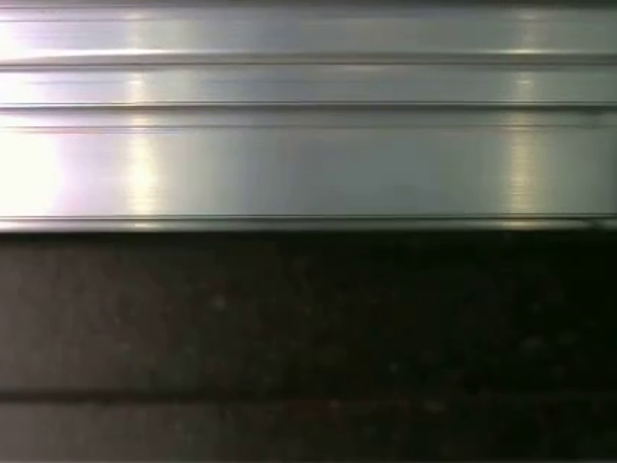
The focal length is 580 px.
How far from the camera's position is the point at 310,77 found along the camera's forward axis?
0.689 ft

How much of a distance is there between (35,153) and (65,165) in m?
0.011

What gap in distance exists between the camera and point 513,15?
21.0 cm

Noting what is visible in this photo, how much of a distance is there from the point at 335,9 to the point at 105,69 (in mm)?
86

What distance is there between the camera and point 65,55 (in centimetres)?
21.0

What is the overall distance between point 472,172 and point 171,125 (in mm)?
108

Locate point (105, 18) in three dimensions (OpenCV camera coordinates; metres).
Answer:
(-0.074, -0.078, 0.211)

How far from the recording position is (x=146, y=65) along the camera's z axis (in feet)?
0.693

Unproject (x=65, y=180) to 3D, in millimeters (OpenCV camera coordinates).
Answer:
(-87, -18, 206)

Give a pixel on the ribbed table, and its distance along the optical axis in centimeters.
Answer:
(301,56), 21.1 centimeters

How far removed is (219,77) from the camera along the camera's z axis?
0.210 m

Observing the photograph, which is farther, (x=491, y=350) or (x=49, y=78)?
(x=49, y=78)

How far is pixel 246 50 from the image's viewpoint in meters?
0.211

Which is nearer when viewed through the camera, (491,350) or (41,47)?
(491,350)

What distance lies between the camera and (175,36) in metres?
0.211

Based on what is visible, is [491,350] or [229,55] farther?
[229,55]

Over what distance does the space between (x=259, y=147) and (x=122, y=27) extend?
0.067 meters

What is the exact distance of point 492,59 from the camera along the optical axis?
0.208 metres
